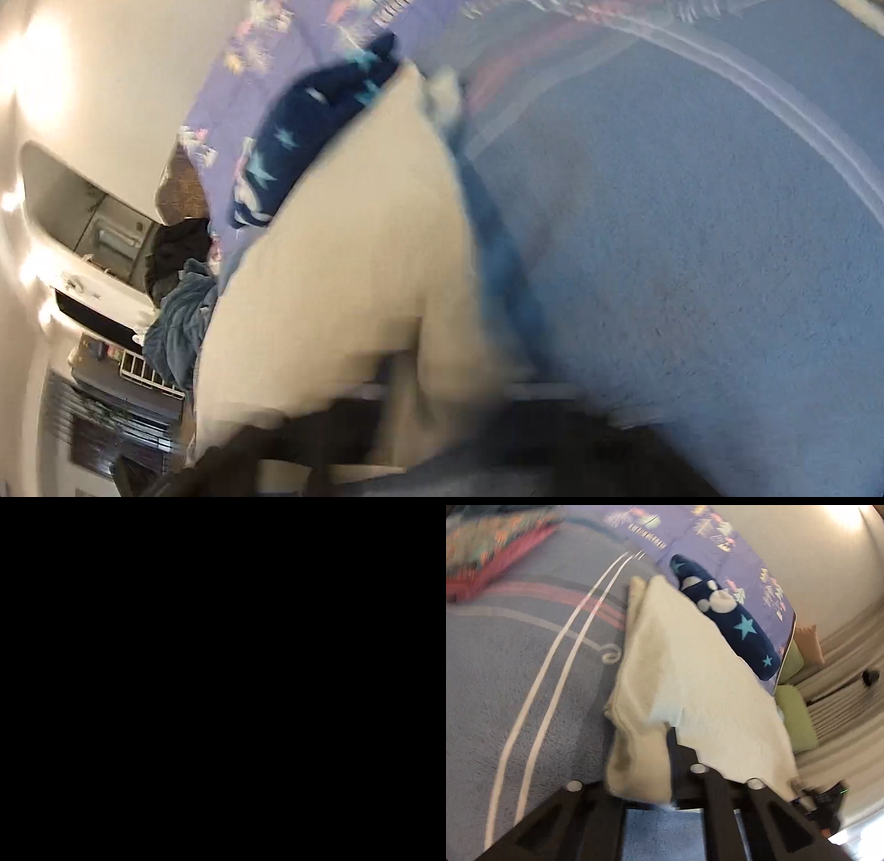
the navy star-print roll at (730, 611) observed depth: 36.2 cm
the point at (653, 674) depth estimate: 11.9 cm
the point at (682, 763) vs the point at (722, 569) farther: the point at (722, 569)
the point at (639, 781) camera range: 7.0 cm
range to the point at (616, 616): 15.1 cm
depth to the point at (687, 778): 7.4 cm
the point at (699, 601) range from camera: 36.5 cm
